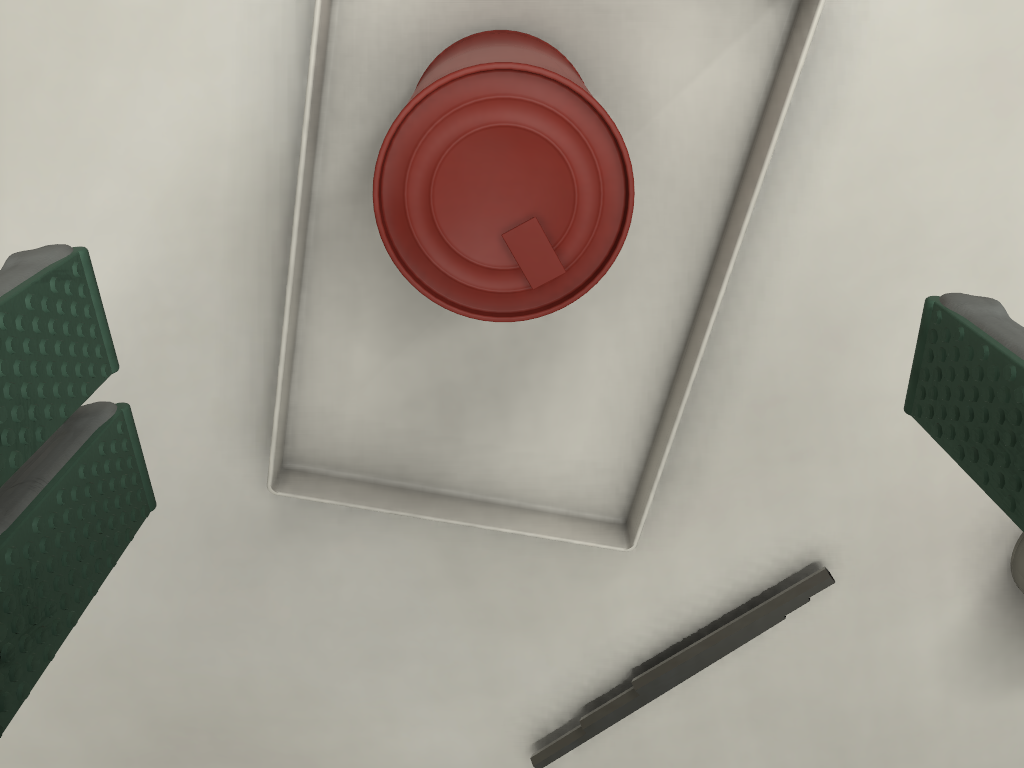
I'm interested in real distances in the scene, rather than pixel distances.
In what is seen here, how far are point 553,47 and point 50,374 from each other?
0.31 m

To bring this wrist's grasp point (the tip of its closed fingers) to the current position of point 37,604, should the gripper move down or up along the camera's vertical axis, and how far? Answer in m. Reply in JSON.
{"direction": "down", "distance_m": 0.040}

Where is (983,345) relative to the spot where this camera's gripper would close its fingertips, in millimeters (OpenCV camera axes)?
(82, -4, -25)

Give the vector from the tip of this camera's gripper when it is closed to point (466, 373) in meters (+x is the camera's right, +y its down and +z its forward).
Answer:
(-0.027, -0.003, 0.306)

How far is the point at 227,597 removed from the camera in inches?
21.88

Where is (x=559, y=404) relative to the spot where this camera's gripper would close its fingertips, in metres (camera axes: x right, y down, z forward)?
(0.026, 0.015, 0.316)

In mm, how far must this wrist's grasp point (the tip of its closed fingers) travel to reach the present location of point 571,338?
300

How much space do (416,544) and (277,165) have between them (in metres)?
0.25

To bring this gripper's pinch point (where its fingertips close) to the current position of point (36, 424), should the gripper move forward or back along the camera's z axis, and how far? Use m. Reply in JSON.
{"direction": "back", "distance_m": 0.032}

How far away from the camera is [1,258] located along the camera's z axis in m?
0.45

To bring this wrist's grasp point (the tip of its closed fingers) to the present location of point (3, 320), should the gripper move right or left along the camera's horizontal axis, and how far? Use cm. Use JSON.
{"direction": "left", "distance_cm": 8.3}

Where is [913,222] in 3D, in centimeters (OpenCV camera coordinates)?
(21.4, -8.6, 44.9)

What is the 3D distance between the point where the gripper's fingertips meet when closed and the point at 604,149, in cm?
14.3

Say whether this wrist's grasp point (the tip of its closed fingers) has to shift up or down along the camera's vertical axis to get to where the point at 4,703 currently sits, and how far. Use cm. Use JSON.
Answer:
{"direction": "down", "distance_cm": 5.3}

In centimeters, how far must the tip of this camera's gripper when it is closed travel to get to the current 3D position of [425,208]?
14.1

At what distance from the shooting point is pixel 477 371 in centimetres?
48.1

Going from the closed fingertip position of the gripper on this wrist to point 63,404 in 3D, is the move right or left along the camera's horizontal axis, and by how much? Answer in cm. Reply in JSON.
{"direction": "left", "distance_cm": 8.2}

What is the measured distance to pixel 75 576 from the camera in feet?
0.51

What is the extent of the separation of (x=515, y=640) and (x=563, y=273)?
0.34 m

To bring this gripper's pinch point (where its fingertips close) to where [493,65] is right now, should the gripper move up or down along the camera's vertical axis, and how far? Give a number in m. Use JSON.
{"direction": "up", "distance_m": 0.101}
